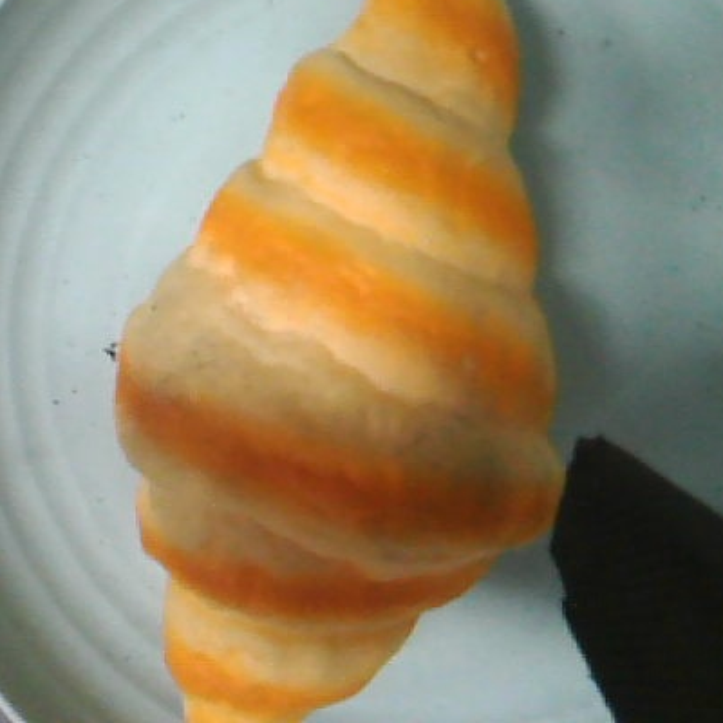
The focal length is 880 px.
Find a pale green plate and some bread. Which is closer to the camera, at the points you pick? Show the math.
Pale green plate: at (116, 80), depth: about 18.8 cm
Bread: at (337, 375), depth: about 14.0 cm
Compare the depths: 14.0 < 18.8
Closer to the camera: bread
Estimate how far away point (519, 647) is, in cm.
17.8
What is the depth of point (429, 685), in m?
0.179
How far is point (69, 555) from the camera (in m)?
0.189
